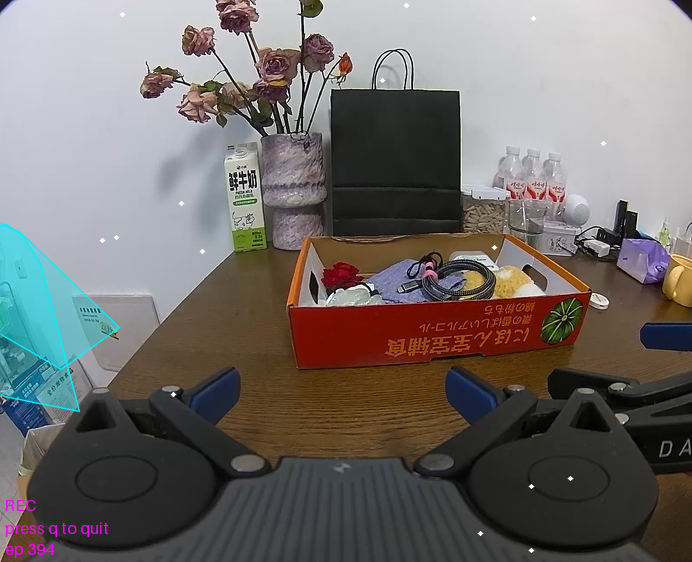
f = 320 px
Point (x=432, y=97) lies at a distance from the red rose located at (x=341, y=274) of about 15.3 in.
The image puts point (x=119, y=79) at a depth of 23.4 in.
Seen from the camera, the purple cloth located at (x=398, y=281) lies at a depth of 16.7 in.
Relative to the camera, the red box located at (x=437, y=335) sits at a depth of 11.4 in.
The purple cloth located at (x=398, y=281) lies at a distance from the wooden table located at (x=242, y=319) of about 8.3 in.
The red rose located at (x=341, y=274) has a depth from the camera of 17.4 in.
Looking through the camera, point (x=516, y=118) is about 23.8 in away.
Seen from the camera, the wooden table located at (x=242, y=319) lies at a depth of 16.0 in.
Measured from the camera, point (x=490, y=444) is 2.5 in away.
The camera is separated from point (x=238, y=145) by 24.4 in.
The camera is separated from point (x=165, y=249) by 31.4 in.
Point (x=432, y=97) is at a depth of 20.4 in.
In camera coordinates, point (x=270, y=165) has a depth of 23.2 in.
